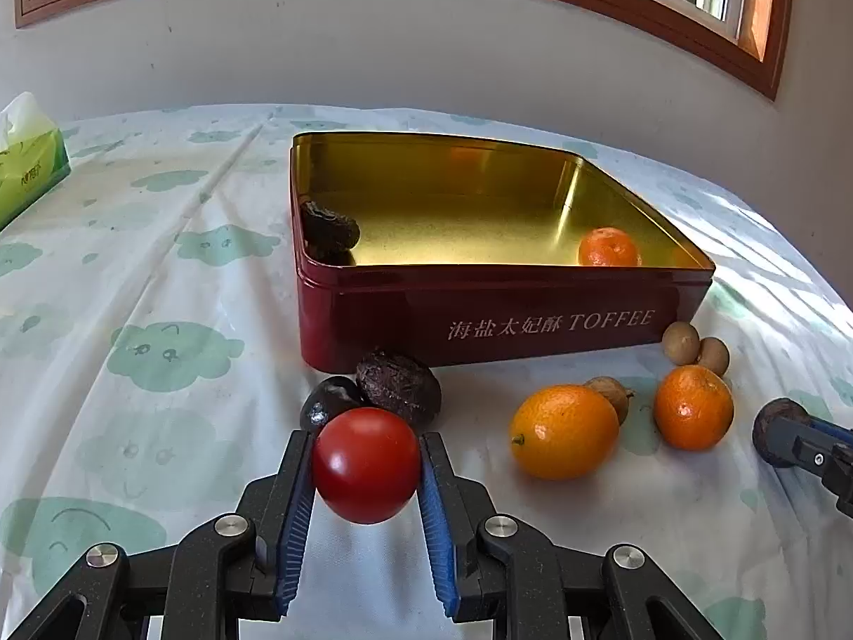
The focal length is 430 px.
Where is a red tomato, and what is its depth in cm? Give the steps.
Location: (367, 452)
Endpoints: (366, 407), (366, 523)
Size in the image = 523 − 407 = 116 px
Actual size ≈ 3.0 cm
Distance = focal length × actual size ÷ size in the image = 430 × 3.0 ÷ 116 = 11.1 cm
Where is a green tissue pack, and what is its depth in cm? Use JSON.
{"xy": [16, 161], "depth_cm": 26.7}
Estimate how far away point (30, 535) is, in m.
0.107
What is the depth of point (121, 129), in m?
0.454
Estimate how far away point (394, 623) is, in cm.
10.5
